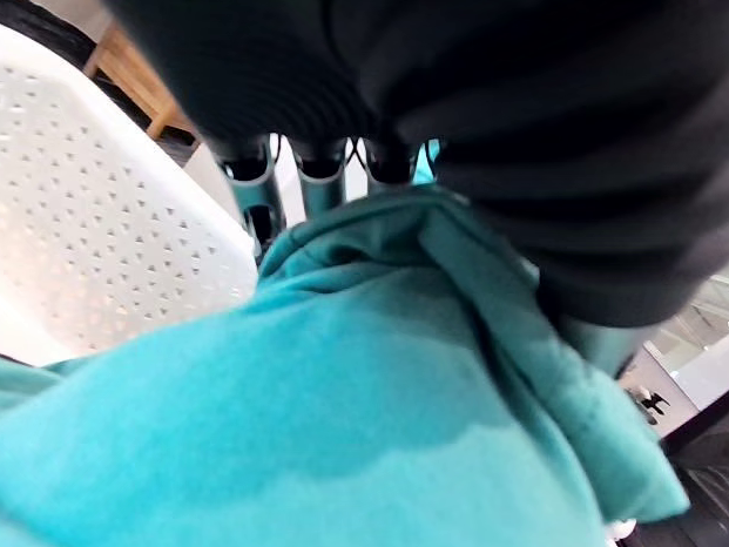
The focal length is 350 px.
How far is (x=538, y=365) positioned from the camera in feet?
0.202

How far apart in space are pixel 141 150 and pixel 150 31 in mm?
149

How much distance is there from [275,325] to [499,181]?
0.046 metres

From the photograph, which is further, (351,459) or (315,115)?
(315,115)

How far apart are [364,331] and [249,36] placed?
5.1cm

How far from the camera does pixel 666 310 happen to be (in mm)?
57

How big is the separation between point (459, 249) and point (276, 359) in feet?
0.132

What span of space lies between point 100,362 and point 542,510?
0.262ft

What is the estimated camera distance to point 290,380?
2.33 inches

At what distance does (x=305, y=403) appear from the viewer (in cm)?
5.7

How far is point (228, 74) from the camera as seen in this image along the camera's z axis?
66 millimetres

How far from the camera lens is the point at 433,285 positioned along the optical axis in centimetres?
7.0

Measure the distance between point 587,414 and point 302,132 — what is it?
80 mm

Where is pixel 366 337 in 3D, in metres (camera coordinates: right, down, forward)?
(0.000, 0.012, 0.063)

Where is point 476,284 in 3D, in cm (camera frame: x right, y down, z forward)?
(2.2, 0.2, 6.8)

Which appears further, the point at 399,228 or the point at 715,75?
the point at 399,228

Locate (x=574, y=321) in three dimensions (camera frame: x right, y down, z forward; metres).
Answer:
(0.037, 0.009, 0.062)

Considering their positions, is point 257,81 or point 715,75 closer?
point 715,75

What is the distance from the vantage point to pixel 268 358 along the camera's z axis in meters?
0.062

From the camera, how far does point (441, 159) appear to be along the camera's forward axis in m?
0.065

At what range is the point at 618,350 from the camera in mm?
63

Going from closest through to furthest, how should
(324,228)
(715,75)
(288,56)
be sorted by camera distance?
1. (715,75)
2. (288,56)
3. (324,228)

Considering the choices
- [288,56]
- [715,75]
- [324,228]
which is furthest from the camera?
[324,228]
